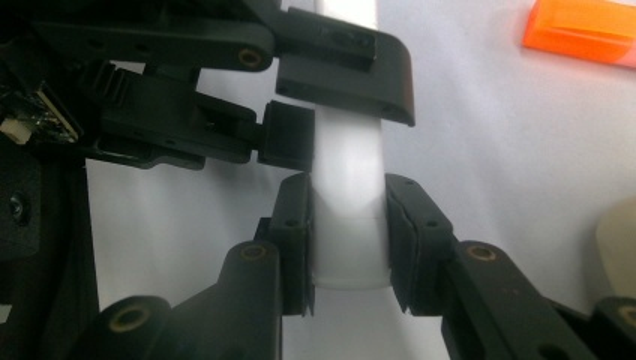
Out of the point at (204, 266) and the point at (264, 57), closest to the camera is the point at (264, 57).
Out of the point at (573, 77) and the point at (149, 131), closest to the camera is the point at (149, 131).
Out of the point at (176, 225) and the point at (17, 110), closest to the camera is the point at (17, 110).
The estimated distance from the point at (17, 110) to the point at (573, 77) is 21.5 cm.
